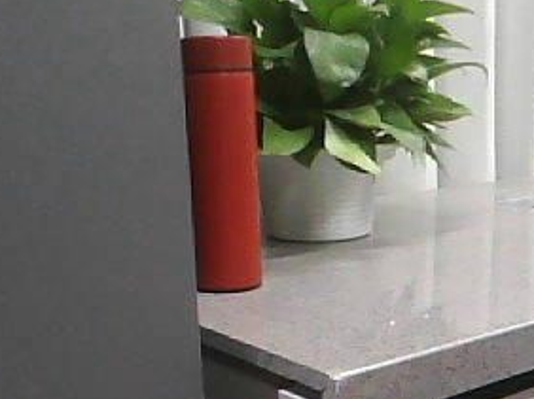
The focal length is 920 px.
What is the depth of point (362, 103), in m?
1.07
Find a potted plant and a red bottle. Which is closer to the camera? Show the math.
Potted plant: pixel (349, 59), depth ≈ 102.0 cm
Red bottle: pixel (218, 78), depth ≈ 83.0 cm
Compare the depths: 83.0 < 102.0
Closer: red bottle
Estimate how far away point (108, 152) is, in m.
0.51
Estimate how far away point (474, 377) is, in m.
0.74
